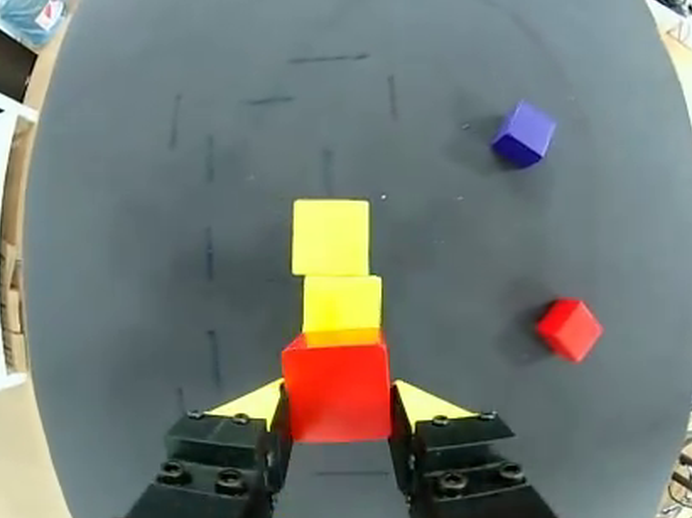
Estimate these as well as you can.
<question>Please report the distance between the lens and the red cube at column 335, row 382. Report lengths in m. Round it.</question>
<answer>0.10 meters</answer>
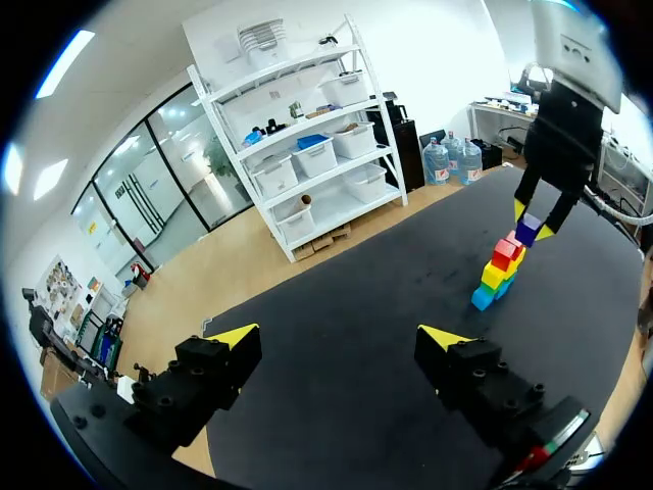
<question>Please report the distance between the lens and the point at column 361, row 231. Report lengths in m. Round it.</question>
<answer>1.70 meters</answer>
